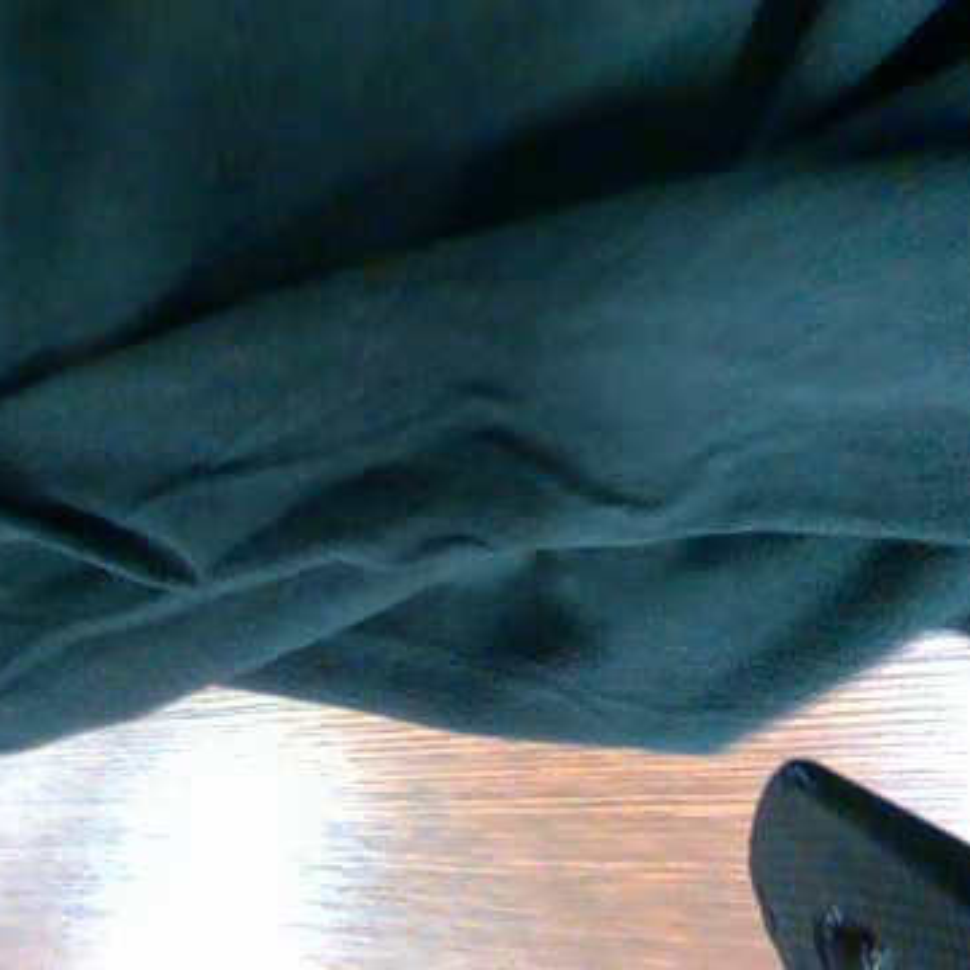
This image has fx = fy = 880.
(1) Must the jaws be moved left so they line up with the cloth @ column 467, row 365? (yes/no)
Solution: No
